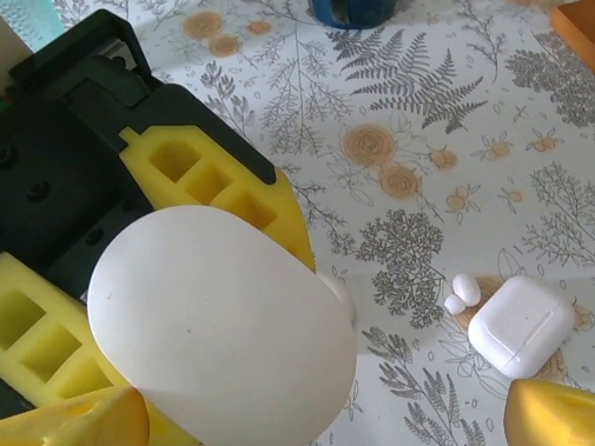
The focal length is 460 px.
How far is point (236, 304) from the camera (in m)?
0.092
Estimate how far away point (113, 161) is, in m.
0.123
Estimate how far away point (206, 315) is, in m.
0.091
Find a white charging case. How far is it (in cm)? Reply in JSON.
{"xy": [526, 319], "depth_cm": 26.1}
